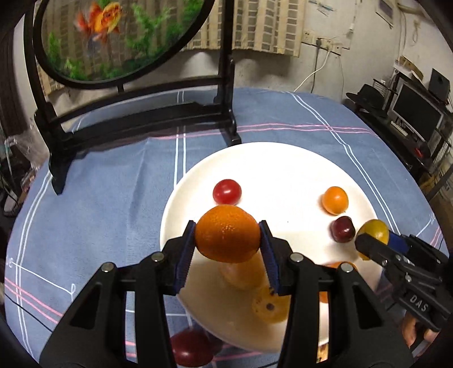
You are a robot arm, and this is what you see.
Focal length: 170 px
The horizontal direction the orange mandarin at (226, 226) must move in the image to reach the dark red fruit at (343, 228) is right.
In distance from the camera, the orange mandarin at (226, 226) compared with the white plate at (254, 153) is closer.
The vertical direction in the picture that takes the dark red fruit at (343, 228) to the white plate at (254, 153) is up.
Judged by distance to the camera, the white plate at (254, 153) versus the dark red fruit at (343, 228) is farther.
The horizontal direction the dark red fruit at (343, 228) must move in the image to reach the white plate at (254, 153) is left.
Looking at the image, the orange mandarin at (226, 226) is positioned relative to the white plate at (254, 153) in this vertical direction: down.
